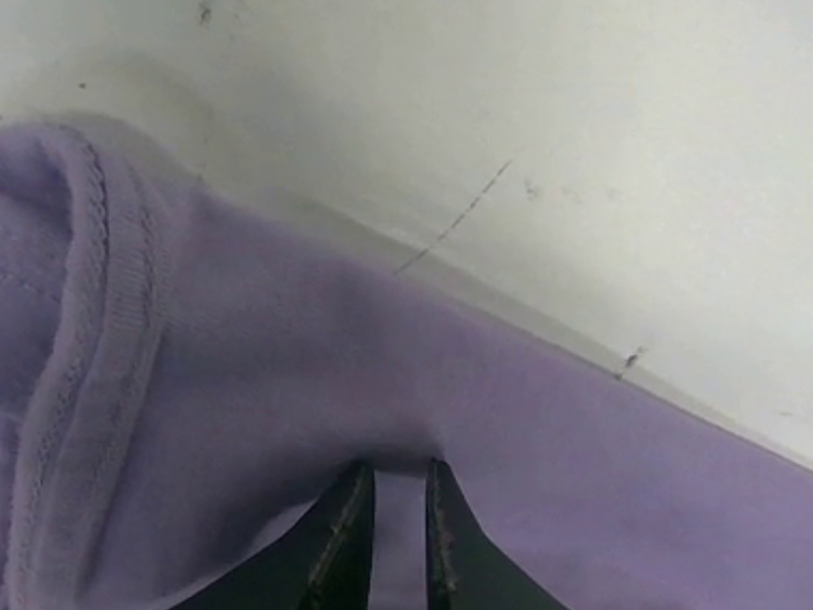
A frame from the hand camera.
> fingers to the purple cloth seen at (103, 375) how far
Measured from the fingertips, the purple cloth seen at (103, 375) is 0.053 m away.
